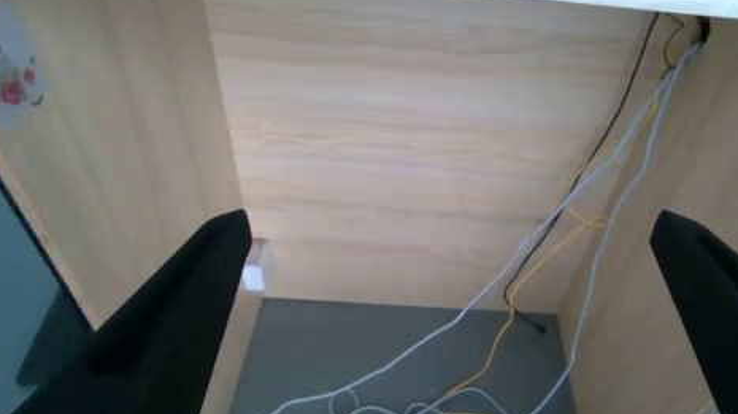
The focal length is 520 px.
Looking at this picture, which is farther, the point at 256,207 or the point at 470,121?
the point at 256,207

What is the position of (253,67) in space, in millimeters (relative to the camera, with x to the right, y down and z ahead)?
(-182, -221, 903)

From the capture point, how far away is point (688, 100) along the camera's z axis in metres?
0.779

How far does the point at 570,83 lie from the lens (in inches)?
34.14

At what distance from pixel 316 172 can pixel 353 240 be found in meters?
0.186

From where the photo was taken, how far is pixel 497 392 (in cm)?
110.6

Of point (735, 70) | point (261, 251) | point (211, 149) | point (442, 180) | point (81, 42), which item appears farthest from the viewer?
point (261, 251)

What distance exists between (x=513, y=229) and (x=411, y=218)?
0.211 meters

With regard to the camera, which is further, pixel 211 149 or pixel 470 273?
pixel 470 273

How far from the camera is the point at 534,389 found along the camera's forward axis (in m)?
1.111

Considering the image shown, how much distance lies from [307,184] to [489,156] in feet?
1.147

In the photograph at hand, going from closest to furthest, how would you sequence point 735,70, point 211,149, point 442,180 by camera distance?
point 735,70 < point 211,149 < point 442,180

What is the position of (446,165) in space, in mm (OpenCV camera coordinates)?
(147, -74, 993)

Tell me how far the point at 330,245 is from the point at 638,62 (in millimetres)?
675

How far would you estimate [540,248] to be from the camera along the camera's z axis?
43.69 inches

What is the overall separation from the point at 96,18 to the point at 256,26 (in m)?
0.305

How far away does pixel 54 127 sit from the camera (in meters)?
0.523

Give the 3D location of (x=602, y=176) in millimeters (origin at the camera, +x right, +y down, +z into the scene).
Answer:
(435, -55, 970)

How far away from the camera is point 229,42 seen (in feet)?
2.878

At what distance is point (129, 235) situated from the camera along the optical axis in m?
0.652

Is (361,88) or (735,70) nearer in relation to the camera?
(735,70)

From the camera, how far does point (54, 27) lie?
0.524 m

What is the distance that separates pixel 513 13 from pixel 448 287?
24.74 inches
